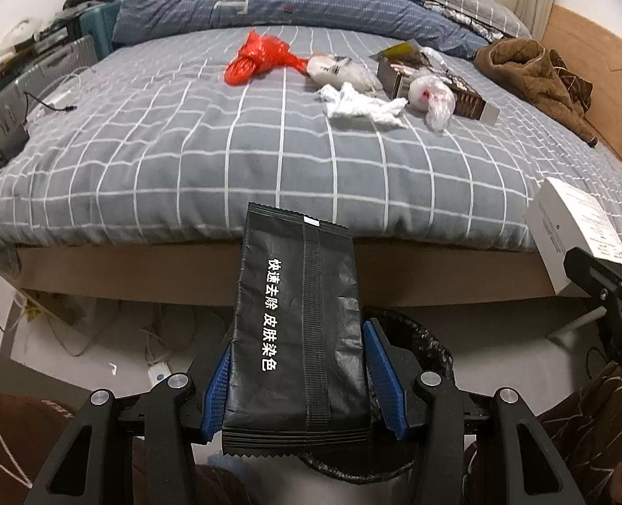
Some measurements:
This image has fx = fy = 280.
Input: Need depth of the spot at [282, 352] from the camera.
[A] 3.9 in
[B] 0.8 in
[C] 1.8 in
Output: A
Input: Can you tell me which is farther away, the spot at [251, 254] or the spot at [525, 232]?
[A] the spot at [525, 232]
[B] the spot at [251, 254]
Output: A
Input: Based on this photo, what's the distance between the spot at [323, 87] and the spot at [525, 232]?
[A] 56.4 in
[B] 26.0 in
[C] 12.0 in
Output: C
Input: For this image, determine the depth of the spot at [360, 487].
[A] 10.5 in
[B] 17.4 in
Output: B
Input: How much distance lies between the spot at [360, 487] and the spot at [241, 318], point to point?
[A] 81.4 in
[B] 44.4 in
[C] 24.2 in
Output: C
Input: The spot at [241, 318] and the spot at [353, 175]: which one is nearer to the camera?
[A] the spot at [353, 175]
[B] the spot at [241, 318]
Output: B
